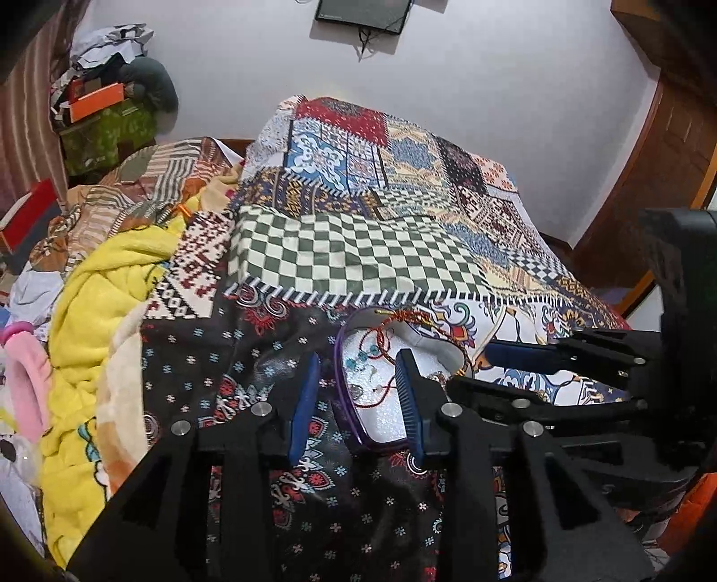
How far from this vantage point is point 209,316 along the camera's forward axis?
184mm

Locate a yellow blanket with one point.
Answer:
(103, 291)

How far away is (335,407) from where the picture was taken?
16.3cm

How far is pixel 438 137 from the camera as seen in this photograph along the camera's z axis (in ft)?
2.291

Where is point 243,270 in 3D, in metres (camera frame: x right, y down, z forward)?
(-0.091, -0.014, 0.201)

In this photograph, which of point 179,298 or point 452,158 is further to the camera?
point 452,158

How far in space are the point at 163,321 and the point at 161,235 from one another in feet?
0.618

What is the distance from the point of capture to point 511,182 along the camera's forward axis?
72.3 cm

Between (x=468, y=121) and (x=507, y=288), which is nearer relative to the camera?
(x=507, y=288)

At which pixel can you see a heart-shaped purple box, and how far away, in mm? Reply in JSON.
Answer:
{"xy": [347, 403], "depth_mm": 146}

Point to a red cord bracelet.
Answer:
(381,340)

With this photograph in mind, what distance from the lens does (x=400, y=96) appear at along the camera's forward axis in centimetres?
113.8

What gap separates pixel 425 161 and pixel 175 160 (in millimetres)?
756

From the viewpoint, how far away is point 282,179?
0.418 meters

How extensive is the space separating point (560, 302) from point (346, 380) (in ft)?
0.988

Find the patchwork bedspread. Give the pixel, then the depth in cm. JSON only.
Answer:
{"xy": [359, 255], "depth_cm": 25.9}

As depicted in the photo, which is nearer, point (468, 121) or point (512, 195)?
point (512, 195)

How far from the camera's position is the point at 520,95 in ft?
3.490

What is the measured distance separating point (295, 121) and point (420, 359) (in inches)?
21.71

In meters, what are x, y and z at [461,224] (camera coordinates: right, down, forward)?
(0.163, -0.102, 0.414)

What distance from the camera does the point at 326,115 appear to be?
0.549 metres
